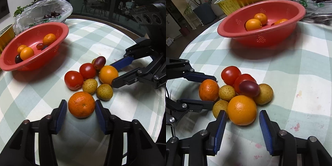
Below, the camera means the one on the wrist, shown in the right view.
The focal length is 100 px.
Does the smooth orange near (242, 109) fit in 5 cm of space side to side? Write 1 for yes and 0 for no.
=> 1
